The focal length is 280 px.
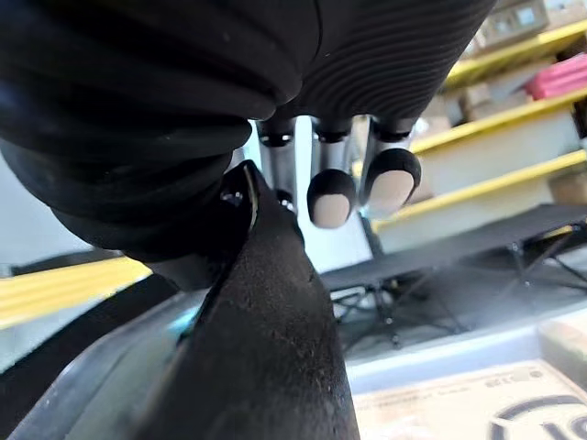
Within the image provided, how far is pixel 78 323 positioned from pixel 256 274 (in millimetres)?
106

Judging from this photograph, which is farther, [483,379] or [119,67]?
[483,379]

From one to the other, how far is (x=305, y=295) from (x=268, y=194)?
0.032m

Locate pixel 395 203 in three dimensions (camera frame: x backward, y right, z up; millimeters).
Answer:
(-109, 43, 11)

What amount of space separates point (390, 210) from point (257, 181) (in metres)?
0.059

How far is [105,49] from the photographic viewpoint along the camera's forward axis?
0.122 feet

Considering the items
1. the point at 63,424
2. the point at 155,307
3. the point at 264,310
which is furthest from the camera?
the point at 155,307

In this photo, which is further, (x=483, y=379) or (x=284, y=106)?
(x=483, y=379)

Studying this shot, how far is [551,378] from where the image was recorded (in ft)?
0.732

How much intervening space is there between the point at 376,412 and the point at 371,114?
261 mm

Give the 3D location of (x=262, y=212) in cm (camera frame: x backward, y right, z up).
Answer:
(-7.6, -0.7, 0.6)

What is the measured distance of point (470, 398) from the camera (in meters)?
0.233

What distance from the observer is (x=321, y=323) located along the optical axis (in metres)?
0.078

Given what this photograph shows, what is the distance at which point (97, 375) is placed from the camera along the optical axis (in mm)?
94

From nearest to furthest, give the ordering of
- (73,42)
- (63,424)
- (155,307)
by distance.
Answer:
(73,42), (63,424), (155,307)

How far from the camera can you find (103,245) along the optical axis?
0.074 meters

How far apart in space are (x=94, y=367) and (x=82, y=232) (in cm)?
5.9

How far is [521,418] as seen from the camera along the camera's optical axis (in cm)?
19.3

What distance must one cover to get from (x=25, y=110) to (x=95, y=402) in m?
0.055

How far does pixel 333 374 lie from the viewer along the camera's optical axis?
0.073 metres

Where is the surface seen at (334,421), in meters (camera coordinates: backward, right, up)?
(-0.065, 0.011, -0.044)

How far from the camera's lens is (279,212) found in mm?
86

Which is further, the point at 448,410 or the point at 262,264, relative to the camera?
the point at 448,410
